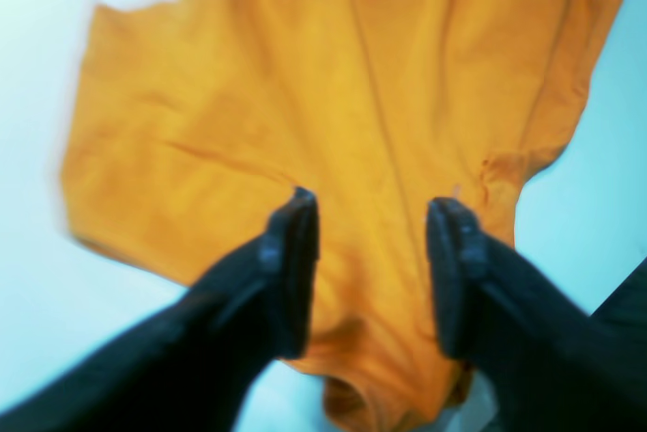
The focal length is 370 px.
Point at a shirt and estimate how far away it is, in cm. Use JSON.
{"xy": [342, 102], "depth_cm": 25.9}
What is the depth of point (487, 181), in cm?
26.0
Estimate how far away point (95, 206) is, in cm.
23.8
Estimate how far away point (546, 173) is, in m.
0.276
